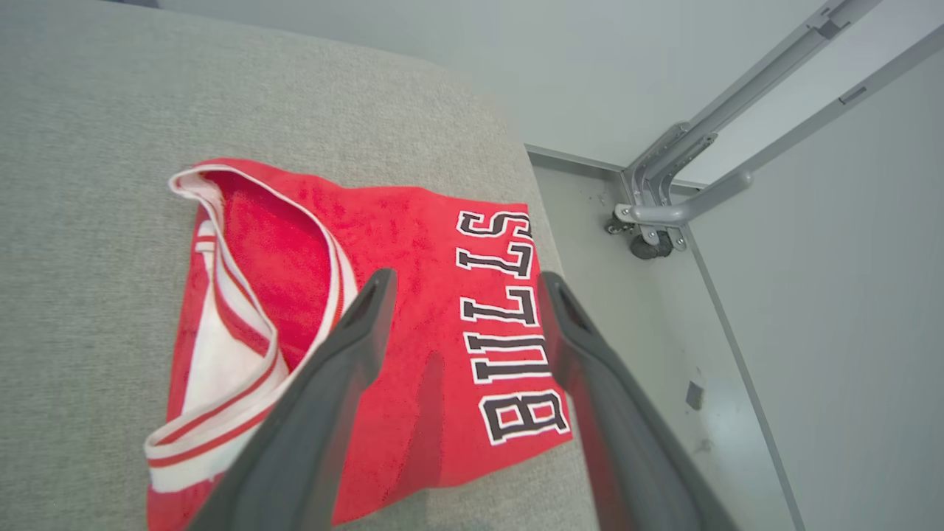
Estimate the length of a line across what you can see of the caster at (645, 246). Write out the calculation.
True size ~ 9.1 cm
Edge pixels: (630, 249), (671, 242)
Size in the image = sqrt((671 - 630)**2 + (249 - 242)**2) = 42 px
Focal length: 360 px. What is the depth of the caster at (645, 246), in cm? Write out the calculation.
Distance = focal length * true size / size in the image = 360 * 9.1 / 42 = 78.0 cm
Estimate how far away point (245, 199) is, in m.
0.178
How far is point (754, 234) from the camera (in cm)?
66.7
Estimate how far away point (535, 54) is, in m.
0.598
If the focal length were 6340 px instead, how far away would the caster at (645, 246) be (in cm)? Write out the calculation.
Distance = focal length * true size / size in the image = 6340 * 9.1 / 42 = 1373.7 cm
